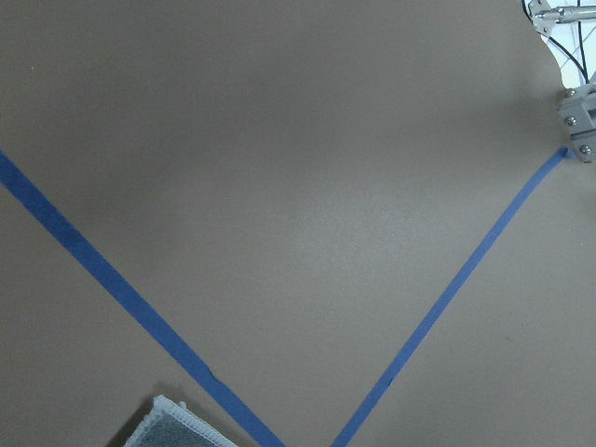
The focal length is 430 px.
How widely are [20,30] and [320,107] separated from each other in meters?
0.173

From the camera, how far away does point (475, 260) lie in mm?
345

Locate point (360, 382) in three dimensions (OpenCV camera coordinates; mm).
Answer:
(42, 106, 292)

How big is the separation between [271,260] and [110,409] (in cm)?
11.8

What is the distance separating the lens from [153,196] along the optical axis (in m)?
0.239

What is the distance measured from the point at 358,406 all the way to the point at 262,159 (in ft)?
0.575

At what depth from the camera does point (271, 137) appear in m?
0.273

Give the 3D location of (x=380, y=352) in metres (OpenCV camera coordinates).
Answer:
(0.057, 0.088, 0.300)

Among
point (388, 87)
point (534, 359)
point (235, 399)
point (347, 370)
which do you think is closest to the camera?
point (235, 399)

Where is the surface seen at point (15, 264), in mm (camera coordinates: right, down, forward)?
(-137, 19, 209)

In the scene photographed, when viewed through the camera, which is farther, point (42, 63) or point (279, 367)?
point (279, 367)

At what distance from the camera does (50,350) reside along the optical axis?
8.41 inches

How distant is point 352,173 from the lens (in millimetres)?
298

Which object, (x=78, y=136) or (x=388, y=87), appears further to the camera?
(x=388, y=87)

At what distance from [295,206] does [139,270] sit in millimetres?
102

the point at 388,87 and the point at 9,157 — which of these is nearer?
the point at 9,157

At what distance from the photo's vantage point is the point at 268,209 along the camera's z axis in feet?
0.883

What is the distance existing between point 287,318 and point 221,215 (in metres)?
0.076

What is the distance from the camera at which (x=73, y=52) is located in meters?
0.225

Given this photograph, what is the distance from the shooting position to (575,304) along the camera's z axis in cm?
39.8

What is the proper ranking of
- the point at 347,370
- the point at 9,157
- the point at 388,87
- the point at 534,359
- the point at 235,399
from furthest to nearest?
the point at 534,359 > the point at 388,87 > the point at 347,370 > the point at 235,399 > the point at 9,157

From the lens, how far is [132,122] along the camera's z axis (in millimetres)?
237

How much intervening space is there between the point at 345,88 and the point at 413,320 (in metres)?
0.173
